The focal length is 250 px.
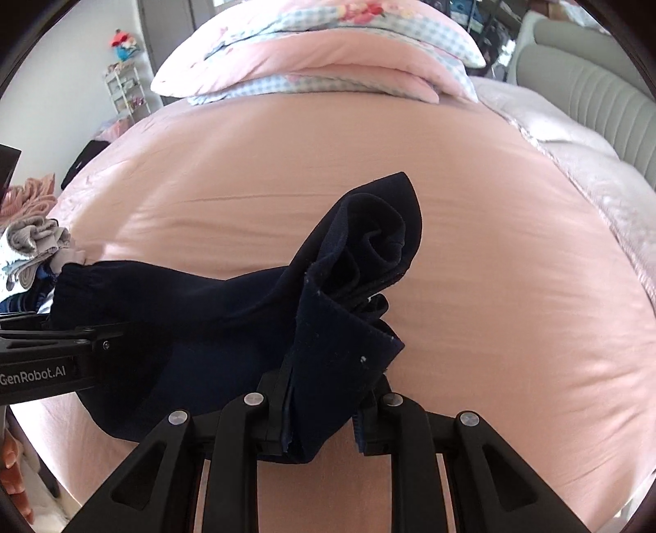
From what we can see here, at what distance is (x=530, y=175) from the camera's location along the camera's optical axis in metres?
0.274

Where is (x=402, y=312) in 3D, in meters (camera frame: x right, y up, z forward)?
(0.051, -0.019, 0.167)

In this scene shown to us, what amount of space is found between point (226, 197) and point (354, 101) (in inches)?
16.46

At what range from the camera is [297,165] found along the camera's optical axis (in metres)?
0.292

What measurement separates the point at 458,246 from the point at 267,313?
0.544 ft

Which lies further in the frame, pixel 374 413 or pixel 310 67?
pixel 310 67

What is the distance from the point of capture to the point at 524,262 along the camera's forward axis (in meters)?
0.182

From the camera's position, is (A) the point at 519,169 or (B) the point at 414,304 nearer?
(B) the point at 414,304

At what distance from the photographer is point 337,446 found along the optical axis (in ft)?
0.397

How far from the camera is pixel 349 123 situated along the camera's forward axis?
0.372 m

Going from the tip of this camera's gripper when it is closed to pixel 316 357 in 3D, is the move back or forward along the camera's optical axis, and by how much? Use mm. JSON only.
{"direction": "back", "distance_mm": 48}

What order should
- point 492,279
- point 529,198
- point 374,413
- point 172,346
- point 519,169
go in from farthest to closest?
point 519,169 > point 529,198 > point 492,279 > point 172,346 > point 374,413

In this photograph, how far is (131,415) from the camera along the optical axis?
119 millimetres

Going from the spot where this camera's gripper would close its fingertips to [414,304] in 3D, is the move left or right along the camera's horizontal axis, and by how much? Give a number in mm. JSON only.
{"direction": "right", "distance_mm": 60}

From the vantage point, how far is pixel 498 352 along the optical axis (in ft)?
0.464

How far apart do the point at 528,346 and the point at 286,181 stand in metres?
0.287

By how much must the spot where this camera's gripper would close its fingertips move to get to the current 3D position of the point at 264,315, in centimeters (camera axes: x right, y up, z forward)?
(-3.9, 1.8, 2.0)

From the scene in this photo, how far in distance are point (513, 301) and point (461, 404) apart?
0.096 m

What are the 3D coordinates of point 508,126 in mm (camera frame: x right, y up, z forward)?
(449, 394, 413)

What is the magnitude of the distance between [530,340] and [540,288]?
5.8 cm

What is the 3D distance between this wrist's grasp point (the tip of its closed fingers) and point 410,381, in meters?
0.055

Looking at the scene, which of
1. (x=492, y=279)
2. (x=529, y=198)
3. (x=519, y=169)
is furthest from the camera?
(x=519, y=169)

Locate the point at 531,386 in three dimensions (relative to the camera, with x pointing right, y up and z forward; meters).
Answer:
(0.142, -0.070, 0.122)

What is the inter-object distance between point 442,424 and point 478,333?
0.352 ft

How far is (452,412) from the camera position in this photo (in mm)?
125

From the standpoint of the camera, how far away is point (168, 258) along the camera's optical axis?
0.218m

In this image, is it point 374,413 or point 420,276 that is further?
point 420,276
